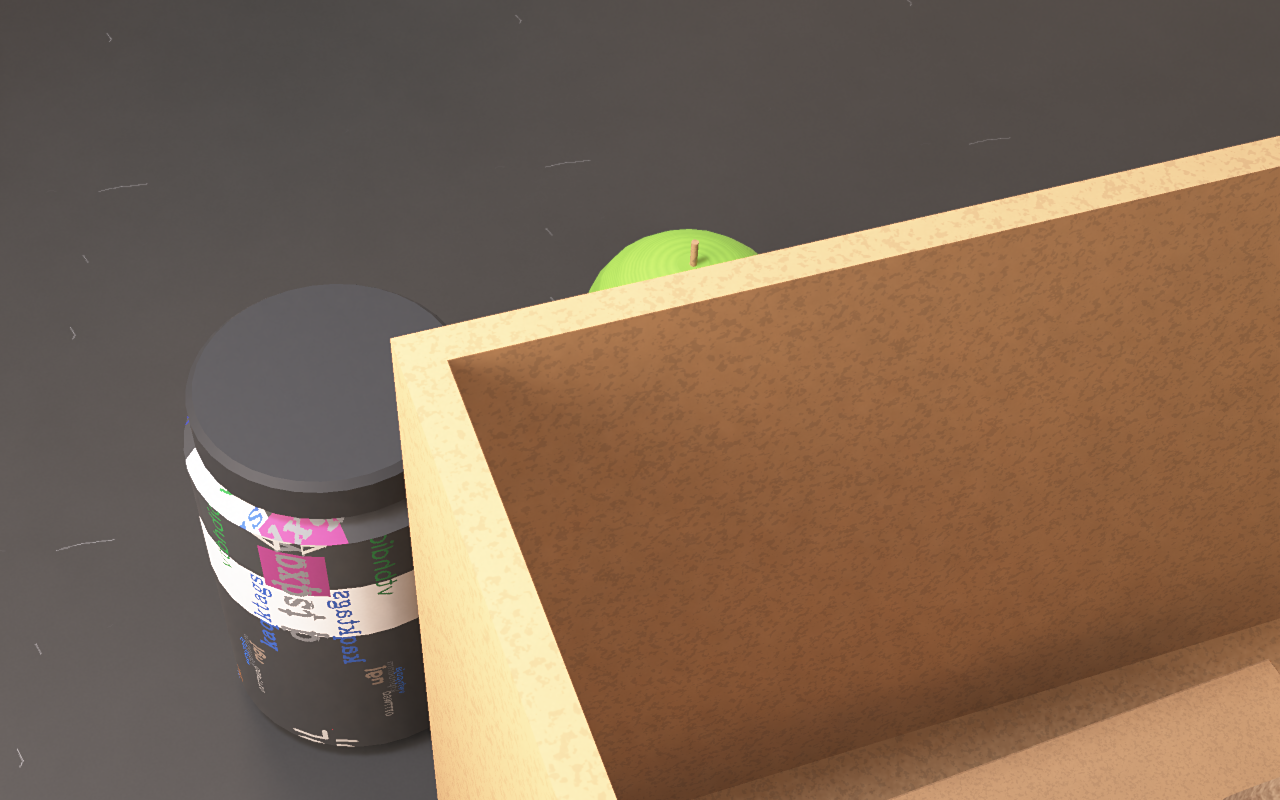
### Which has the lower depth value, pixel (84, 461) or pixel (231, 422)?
pixel (231, 422)

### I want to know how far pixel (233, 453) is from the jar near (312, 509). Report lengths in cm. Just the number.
2.5

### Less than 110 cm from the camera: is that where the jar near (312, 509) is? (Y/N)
Y

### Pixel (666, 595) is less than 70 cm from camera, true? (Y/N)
Y

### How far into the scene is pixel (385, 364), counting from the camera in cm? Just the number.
47.5

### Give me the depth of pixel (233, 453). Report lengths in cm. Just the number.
45.3

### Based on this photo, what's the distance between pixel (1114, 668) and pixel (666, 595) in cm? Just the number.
19.5

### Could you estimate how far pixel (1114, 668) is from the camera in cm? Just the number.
56.7

